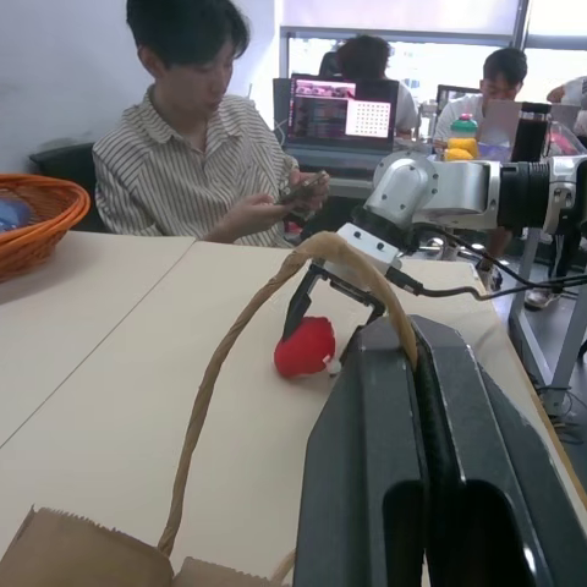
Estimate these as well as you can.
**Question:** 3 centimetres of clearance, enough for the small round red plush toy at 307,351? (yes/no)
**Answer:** no

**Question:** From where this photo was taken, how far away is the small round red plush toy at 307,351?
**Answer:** I'd say 43.0 centimetres.

